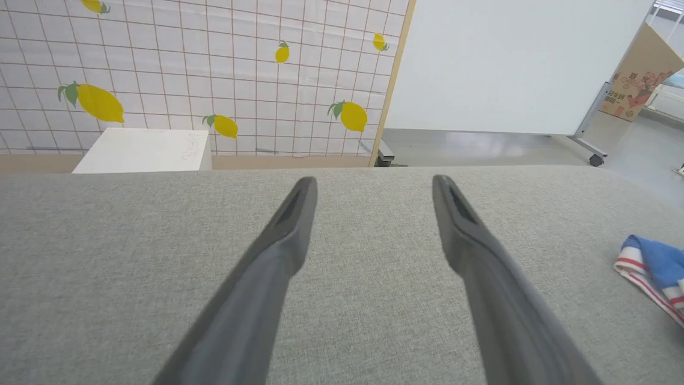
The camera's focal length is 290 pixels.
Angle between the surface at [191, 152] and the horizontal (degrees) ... 3°
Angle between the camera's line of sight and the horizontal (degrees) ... 34°
